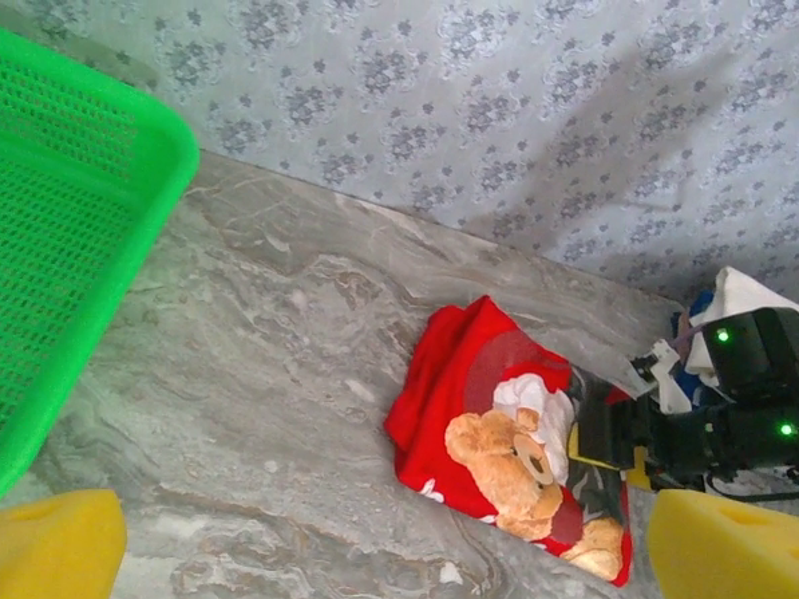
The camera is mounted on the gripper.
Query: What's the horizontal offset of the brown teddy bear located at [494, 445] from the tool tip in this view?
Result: Should be 10.3 cm right.
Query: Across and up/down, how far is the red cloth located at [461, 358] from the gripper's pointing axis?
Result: Move 7.7 cm right and 18.4 cm down.
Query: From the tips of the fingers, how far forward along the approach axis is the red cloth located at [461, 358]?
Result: 38.5 cm from the fingertips.
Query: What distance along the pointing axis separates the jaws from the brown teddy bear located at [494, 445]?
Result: That'd be 32.2 cm.
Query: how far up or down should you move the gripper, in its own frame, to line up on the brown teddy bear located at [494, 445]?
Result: You'd move 24.0 cm down.
